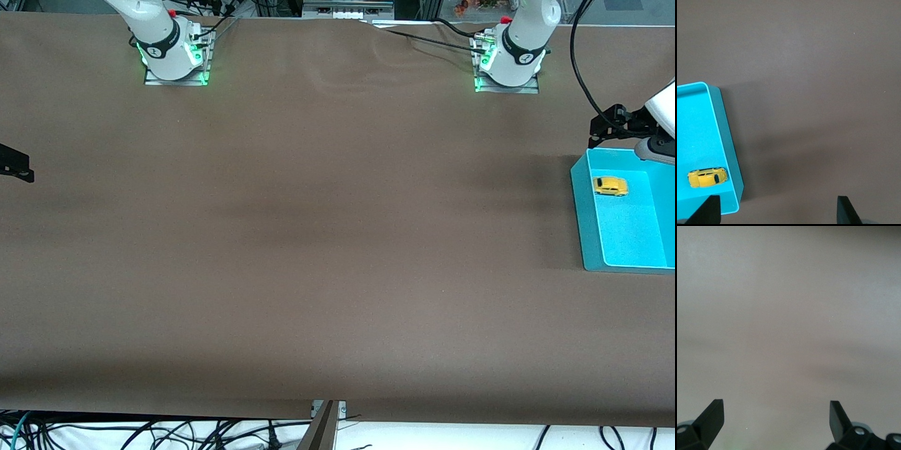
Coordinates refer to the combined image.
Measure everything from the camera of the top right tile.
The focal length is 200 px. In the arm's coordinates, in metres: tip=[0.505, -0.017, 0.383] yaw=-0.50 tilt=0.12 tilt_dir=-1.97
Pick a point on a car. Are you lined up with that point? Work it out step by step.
Car: at (707, 177)
Spot straight below the gripper: (786, 117)
Offset right in the image ≈ -0.216 m
Offset up in the image ≈ -0.152 m
Image right, in the arm's axes = (cos(yaw), sin(yaw)) = (cos(-0.50), sin(-0.50)) = (0.878, -0.479)
Image up, in the arm's axes = (-sin(yaw), cos(yaw)) = (0.479, 0.878)
Move = offset right × image right + offset up × image up = -0.216 × (0.878, -0.479) + (-0.152) × (0.479, 0.878) = (-0.262, -0.030) m
New position = tip + move = (0.505, -0.017) + (-0.262, -0.030) = (0.243, -0.047) m
Distance to move = √((-0.262)² + (-0.030)²) = 0.264 m
Lined up (within 0.02 m)? 0.264 ≥ 0.02, so no
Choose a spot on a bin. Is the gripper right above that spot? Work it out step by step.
Bin: at (727, 148)
Spot straight below the gripper: (786, 117)
Offset right in the image ≈ -0.146 m
Offset up in the image ≈ -0.060 m
Image right, in the arm's axes = (cos(yaw), sin(yaw)) = (cos(-0.50), sin(-0.50)) = (0.878, -0.479)
Image up, in the arm's axes = (-sin(yaw), cos(yaw)) = (0.479, 0.878)
Move = offset right × image right + offset up × image up = -0.146 × (0.878, -0.479) + (-0.060) × (0.479, 0.878) = (-0.157, 0.017) m
New position = tip + move = (0.505, -0.017) + (-0.157, 0.017) = (0.348, 0.000) m
Distance to move = √((-0.157)² + 0.017²) = 0.158 m
Lined up (within 0.02 m)? 0.158 ≥ 0.02, so no
